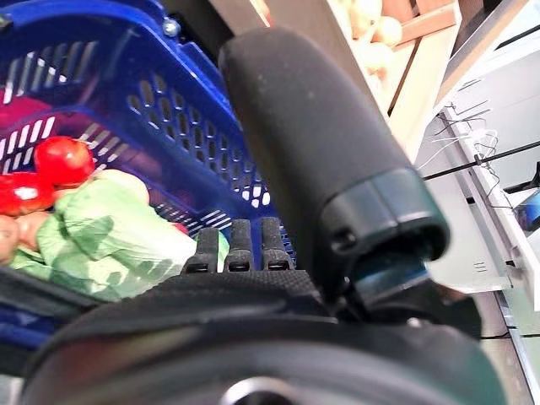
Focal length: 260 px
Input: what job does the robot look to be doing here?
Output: It seems to be handling groceries, either putting produce into a basket or taking it out.
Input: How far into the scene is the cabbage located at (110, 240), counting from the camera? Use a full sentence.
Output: The depth at the cabbage located at (110, 240) is 28.3 centimeters.
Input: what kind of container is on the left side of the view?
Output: It's a blue plastic basket with slotted sides.
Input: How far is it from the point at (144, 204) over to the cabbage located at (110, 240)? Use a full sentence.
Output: The straight-line distance between the point at (144, 204) and the cabbage located at (110, 240) is 6.0 centimeters.
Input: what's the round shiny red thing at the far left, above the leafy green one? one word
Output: Tomato
